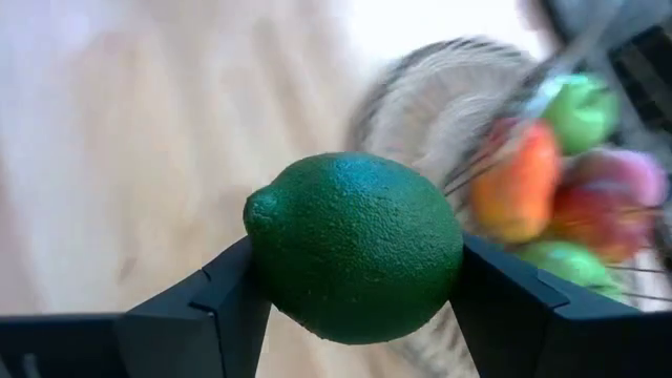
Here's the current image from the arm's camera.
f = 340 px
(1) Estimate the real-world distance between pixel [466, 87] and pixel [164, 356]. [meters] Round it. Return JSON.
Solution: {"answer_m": 0.37}
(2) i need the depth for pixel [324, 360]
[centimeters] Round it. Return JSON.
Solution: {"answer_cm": 24}
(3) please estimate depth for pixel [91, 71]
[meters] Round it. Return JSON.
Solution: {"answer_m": 0.22}
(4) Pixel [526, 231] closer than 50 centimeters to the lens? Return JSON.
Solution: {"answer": true}
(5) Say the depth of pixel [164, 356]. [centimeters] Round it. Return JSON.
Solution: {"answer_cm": 4}
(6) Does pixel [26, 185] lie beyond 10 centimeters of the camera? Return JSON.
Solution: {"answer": true}
